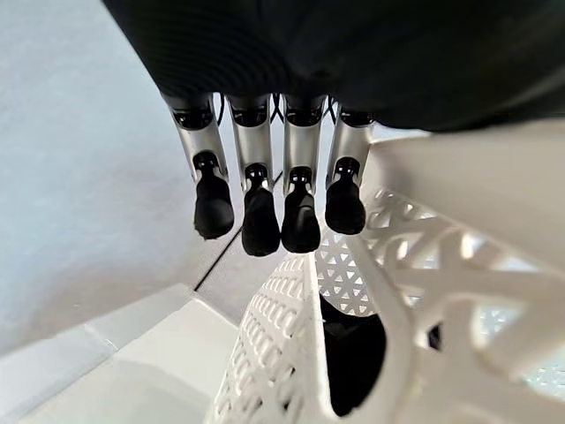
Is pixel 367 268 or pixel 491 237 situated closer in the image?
pixel 491 237

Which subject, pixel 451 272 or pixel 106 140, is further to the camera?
pixel 106 140

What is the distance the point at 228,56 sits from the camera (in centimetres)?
6.1

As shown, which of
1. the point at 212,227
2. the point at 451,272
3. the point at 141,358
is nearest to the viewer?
the point at 451,272

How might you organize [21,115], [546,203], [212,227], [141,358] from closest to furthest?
[546,203] → [212,227] → [141,358] → [21,115]

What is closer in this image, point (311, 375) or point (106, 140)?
point (311, 375)

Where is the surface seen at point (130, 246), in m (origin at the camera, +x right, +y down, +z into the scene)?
(-0.252, 0.029, 0.440)

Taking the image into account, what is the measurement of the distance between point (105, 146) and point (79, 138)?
4.2cm

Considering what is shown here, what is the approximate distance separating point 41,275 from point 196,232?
0.231 m

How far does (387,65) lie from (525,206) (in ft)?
0.172

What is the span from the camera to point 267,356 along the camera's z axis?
0.135m

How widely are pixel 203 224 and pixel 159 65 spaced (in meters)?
0.062

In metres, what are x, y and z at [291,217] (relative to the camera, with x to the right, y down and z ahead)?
(0.001, -0.004, 0.124)

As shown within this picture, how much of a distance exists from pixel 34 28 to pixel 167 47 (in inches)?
26.22

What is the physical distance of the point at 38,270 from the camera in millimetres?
414

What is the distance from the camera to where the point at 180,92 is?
76mm

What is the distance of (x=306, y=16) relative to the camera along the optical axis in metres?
0.061

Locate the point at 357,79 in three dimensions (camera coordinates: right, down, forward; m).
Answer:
(0.019, -0.040, 0.076)

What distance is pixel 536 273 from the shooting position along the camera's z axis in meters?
0.073

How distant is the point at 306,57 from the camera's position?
0.061 meters

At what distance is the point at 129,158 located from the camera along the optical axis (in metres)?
0.461

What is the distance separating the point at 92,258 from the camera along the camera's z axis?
428 mm

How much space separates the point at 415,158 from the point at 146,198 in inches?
17.68
